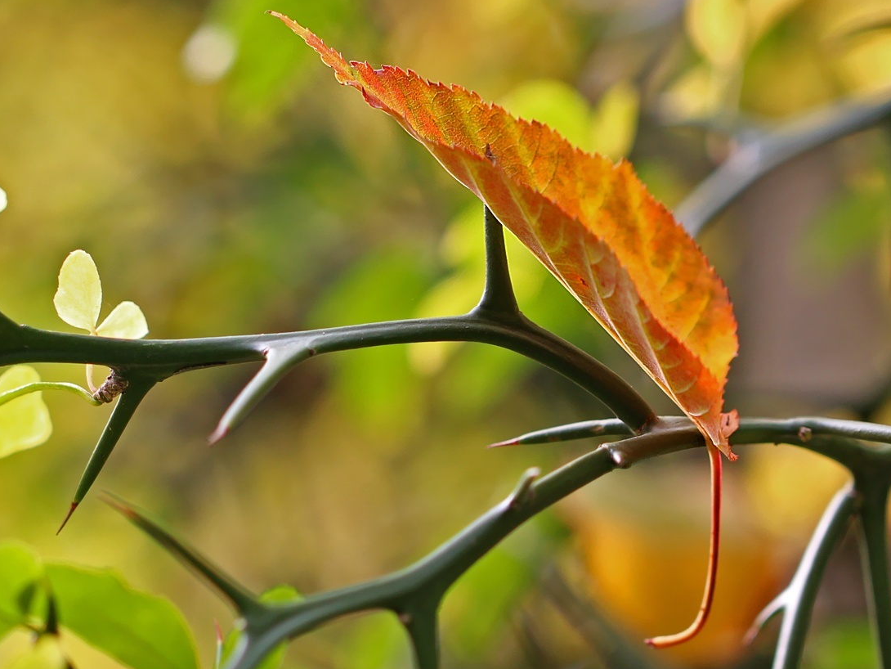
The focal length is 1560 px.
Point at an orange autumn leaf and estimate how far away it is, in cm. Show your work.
Pixel: (577, 229)
Endpoints: (275, 15), (738, 416)
Apparent span = √((738 - 275)² + (416 - 15)²) = 613 px
True span ≈ 7.3 cm
Distance from the camera = focal length × true span / apparent span = 1560 × 7.3 / 613 = 18.6 cm
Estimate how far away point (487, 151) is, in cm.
18.2
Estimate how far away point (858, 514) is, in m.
0.219
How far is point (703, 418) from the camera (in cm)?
18.7
